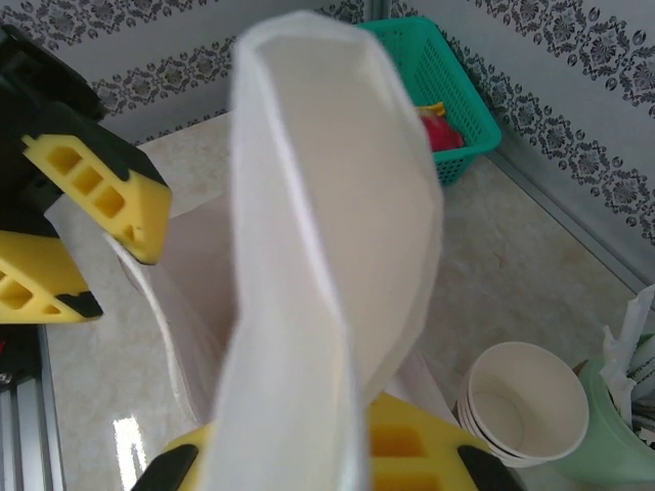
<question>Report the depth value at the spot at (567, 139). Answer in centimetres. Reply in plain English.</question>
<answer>The distance between the lens and the spot at (567, 139) is 56.0 cm.</answer>
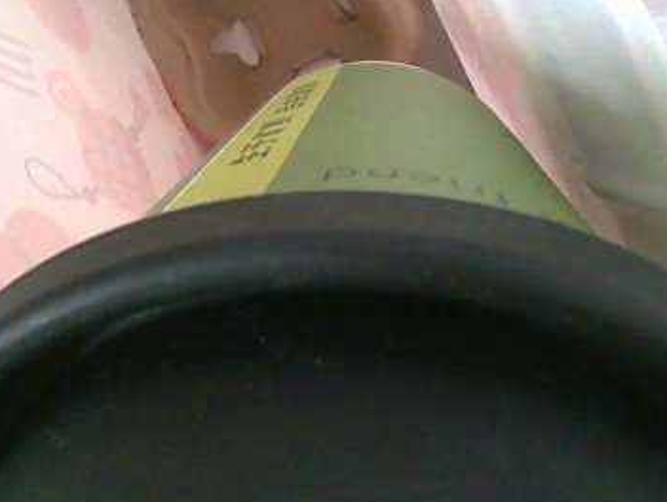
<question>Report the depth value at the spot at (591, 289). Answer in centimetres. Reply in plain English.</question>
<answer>The distance between the lens and the spot at (591, 289) is 5.3 cm.</answer>
